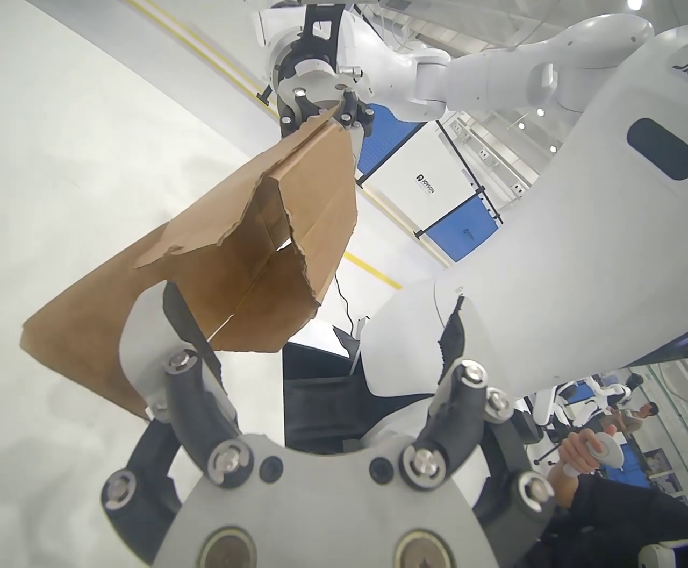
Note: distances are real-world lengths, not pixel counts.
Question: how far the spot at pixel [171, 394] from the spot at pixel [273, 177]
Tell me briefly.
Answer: roughly 9 centimeters

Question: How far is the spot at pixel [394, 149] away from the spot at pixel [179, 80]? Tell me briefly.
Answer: Around 232 centimeters, point to point.

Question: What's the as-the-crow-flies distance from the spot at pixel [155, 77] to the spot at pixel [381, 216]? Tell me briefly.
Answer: I'd say 250 centimeters.

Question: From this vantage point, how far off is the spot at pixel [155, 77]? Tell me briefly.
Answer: 164 centimeters or so.

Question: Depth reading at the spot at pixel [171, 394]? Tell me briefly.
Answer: Around 7 centimeters.

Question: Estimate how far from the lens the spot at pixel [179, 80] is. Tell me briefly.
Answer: It's roughly 180 centimeters from the lens.

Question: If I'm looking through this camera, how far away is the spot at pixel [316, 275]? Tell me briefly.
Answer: I'd estimate 15 centimeters.

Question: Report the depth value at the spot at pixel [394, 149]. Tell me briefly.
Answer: The depth is 309 centimeters.

